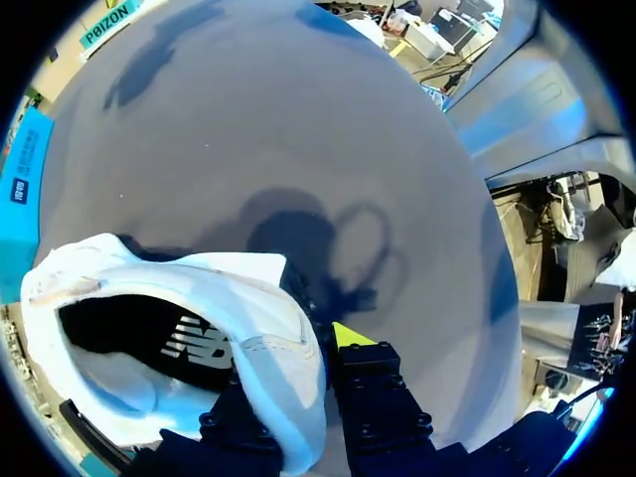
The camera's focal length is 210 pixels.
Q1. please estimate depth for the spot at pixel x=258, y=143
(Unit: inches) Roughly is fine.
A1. 6 inches

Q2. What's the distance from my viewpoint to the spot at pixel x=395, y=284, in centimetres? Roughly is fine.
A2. 16 centimetres

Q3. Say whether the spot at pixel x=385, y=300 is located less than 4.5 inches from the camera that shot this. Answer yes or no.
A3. no

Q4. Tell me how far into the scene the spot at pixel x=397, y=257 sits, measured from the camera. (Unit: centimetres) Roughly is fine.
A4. 17 centimetres

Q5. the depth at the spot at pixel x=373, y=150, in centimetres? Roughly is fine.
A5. 17 centimetres

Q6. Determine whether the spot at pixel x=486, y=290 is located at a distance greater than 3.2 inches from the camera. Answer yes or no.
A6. yes

